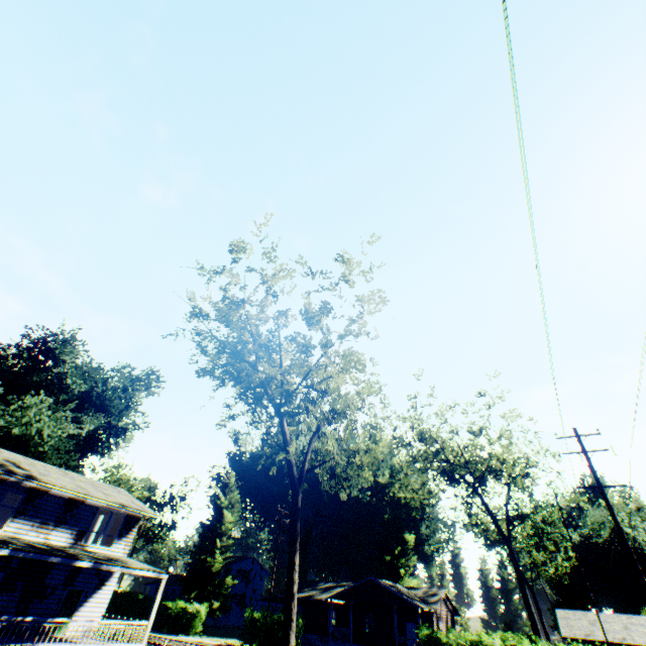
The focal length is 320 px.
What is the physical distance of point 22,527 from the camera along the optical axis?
19.6 meters

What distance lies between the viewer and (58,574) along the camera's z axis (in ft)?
66.9

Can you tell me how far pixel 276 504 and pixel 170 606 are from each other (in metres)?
23.0

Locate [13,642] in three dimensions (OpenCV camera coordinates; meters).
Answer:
(-15.46, 15.96, 16.14)

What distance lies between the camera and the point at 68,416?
38531mm

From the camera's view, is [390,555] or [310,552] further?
[310,552]

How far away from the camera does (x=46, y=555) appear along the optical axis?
53.9 feet

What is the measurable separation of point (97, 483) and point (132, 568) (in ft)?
33.1

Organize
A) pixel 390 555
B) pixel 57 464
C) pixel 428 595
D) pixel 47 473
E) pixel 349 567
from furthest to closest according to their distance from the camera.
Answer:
pixel 349 567, pixel 390 555, pixel 428 595, pixel 57 464, pixel 47 473

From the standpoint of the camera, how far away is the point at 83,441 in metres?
37.1

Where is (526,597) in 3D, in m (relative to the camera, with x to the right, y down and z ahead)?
(21.06, 28.37, 33.44)

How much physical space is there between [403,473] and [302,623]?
38.9 m

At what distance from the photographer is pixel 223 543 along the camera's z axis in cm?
4578

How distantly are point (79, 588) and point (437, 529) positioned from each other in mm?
65430

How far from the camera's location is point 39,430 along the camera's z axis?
31.0 metres

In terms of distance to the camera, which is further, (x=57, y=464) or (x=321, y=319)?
(x=57, y=464)

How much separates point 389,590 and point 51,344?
4862 centimetres

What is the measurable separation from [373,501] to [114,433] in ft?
148

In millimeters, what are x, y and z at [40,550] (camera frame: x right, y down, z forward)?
(-14603, 11781, 16719)

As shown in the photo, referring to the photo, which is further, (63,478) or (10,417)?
(10,417)

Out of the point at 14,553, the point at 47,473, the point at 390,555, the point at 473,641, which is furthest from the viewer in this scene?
the point at 390,555

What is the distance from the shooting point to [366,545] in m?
61.8

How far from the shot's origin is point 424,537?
216 ft
